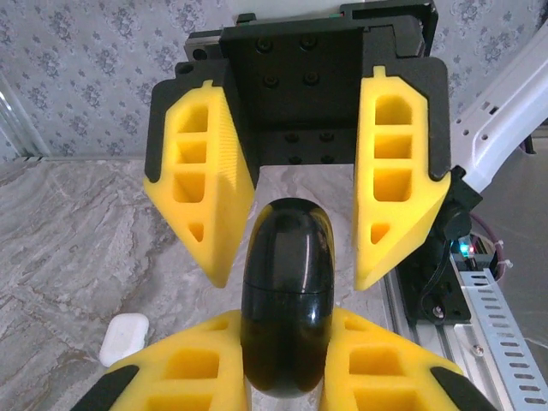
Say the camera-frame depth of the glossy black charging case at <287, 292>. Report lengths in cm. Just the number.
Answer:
6.5
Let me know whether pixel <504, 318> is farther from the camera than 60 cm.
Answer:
No
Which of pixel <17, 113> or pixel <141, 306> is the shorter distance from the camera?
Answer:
pixel <141, 306>
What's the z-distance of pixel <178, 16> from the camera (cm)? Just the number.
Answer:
56.6
